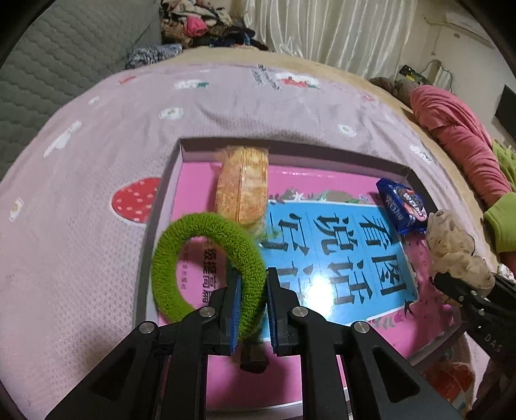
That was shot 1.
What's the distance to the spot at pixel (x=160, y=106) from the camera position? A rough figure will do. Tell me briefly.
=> The depth is 10 inches.
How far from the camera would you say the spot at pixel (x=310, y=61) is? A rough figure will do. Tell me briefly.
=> The spot at pixel (x=310, y=61) sits about 35 inches away.
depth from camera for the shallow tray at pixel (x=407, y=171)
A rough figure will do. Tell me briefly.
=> That's 9 inches.
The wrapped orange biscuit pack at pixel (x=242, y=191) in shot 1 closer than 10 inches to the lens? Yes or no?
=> Yes
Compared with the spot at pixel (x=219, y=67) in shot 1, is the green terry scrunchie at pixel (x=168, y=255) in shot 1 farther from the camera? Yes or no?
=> No
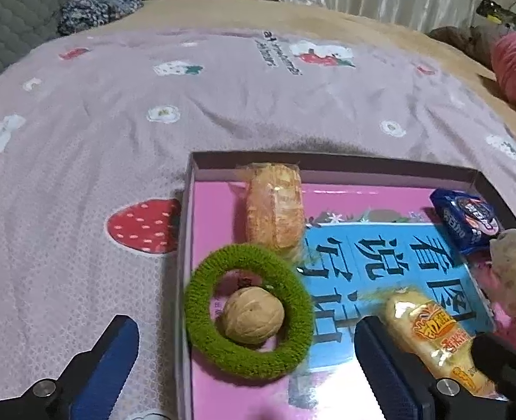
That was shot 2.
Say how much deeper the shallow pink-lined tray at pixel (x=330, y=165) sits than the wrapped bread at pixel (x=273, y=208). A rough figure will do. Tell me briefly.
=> The shallow pink-lined tray at pixel (x=330, y=165) is 2 inches farther back.
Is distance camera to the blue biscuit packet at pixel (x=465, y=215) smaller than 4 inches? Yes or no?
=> No
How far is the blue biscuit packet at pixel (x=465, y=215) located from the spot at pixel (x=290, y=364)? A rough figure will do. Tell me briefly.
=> About 8 inches.
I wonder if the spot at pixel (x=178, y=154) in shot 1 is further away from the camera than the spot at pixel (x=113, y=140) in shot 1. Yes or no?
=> No
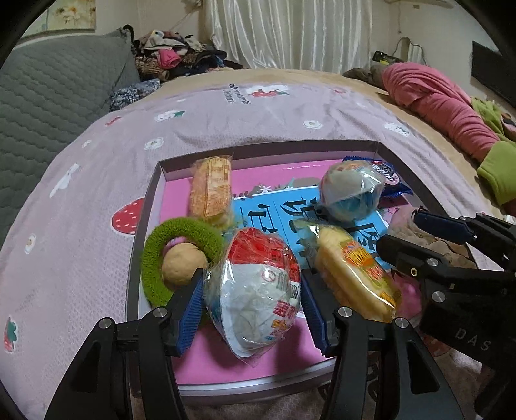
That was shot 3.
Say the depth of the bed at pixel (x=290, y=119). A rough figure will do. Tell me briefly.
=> About 13 inches.
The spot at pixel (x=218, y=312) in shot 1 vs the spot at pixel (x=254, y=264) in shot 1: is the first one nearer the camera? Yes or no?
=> Yes
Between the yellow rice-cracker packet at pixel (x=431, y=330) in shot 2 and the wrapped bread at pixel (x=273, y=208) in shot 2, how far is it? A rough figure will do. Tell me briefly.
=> It's about 5 inches.
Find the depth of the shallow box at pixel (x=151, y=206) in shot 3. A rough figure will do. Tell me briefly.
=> About 7 inches from the camera.
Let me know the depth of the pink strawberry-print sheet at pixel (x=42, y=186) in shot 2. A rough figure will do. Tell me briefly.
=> About 10 inches from the camera.
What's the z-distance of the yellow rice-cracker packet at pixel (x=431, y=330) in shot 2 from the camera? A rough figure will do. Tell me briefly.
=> That's 6 inches.
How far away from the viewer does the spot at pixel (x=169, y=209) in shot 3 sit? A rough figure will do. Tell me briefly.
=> The depth is 8 inches.
